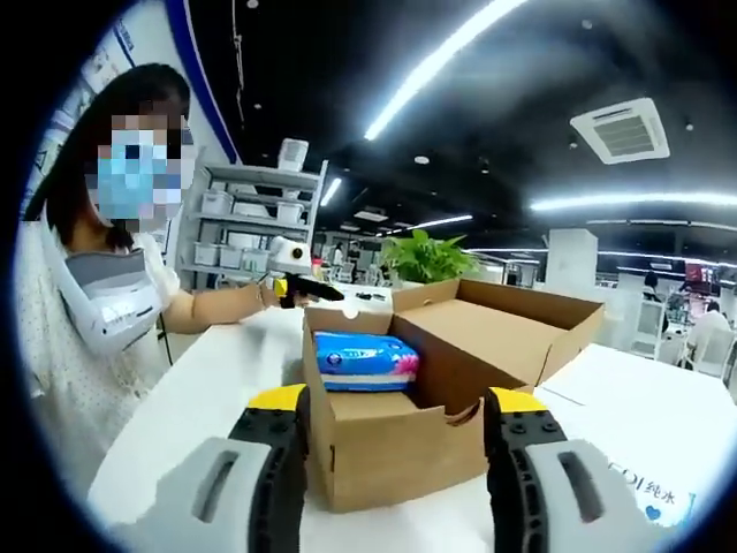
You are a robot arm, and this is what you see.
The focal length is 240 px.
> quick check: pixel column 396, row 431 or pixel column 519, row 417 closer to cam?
Pixel column 519, row 417.
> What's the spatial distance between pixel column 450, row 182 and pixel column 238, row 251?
About 3.35 m.
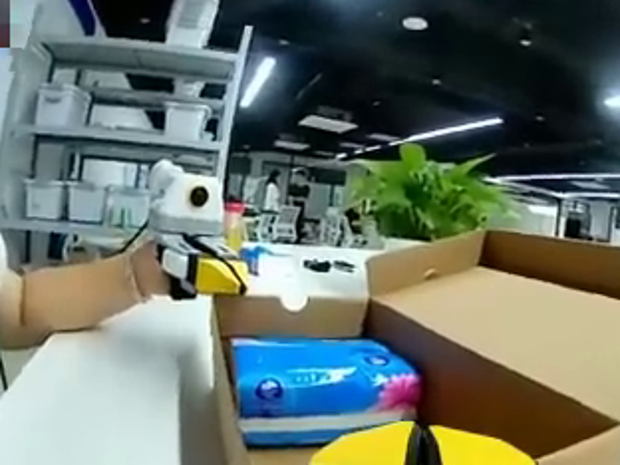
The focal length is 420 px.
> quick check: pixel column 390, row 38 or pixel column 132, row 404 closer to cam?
Pixel column 132, row 404.
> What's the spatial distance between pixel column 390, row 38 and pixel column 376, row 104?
About 1.60 m.
